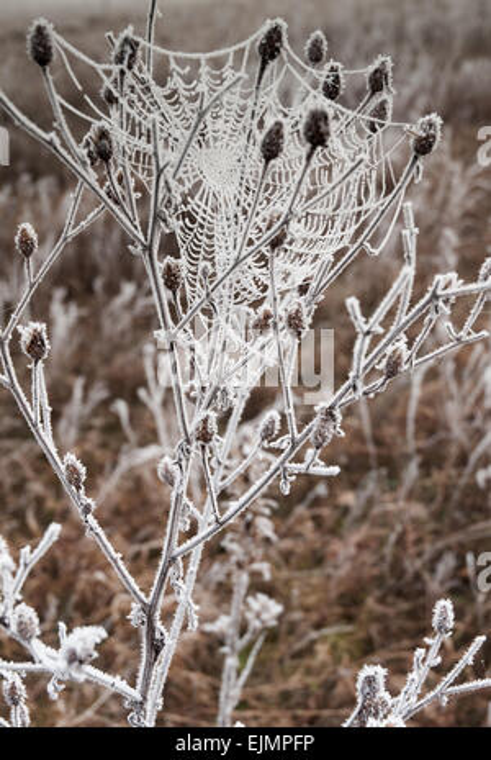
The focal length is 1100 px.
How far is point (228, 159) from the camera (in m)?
0.47
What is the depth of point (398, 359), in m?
0.36
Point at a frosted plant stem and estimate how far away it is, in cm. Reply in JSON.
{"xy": [280, 356], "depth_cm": 35.0}
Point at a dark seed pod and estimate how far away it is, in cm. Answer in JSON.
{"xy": [41, 43], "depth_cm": 32.2}
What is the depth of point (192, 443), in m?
0.37
